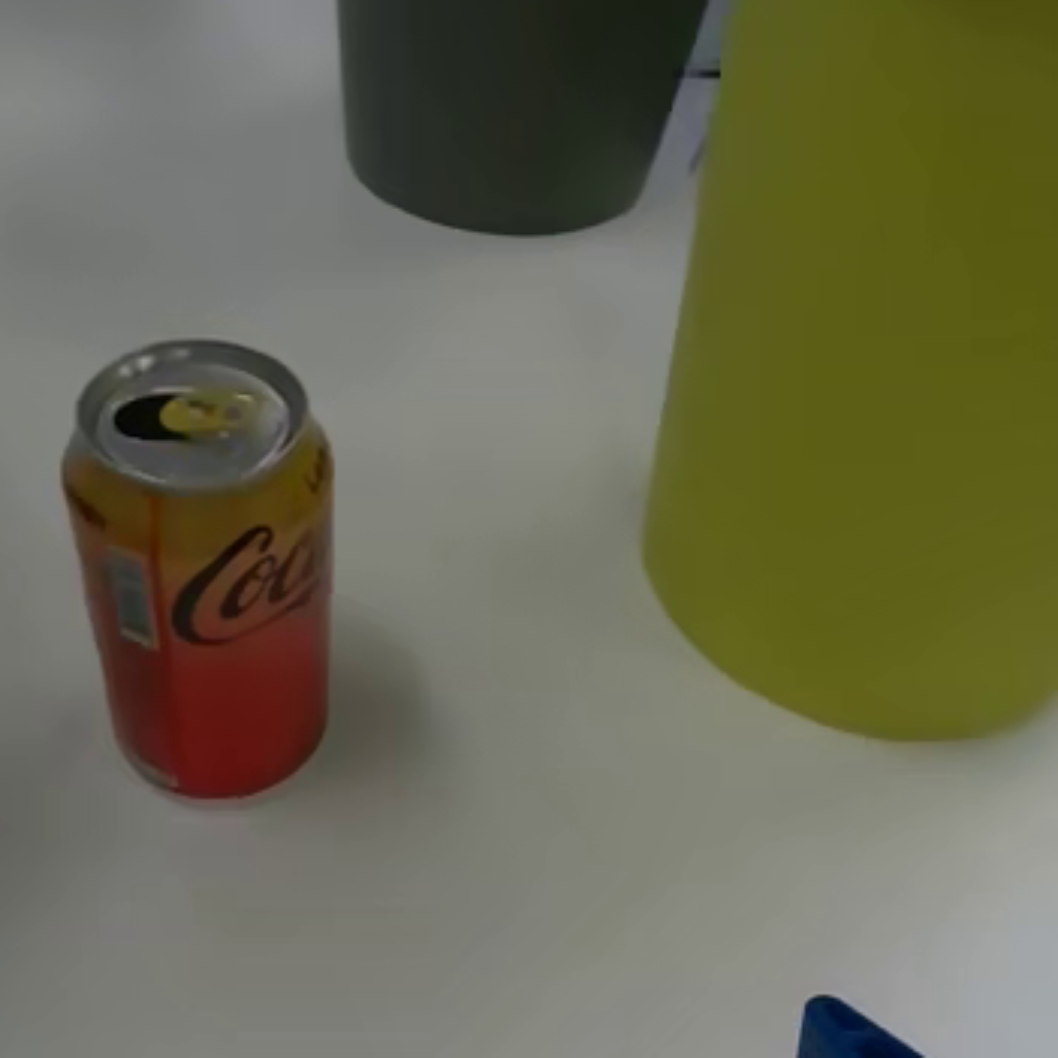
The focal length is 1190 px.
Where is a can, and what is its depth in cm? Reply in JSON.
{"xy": [203, 574], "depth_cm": 27.6}
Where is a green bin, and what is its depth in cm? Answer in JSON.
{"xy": [917, 299], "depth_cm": 27.4}
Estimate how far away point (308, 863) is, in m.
0.342
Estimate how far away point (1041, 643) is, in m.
0.341
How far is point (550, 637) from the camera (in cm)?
40.3
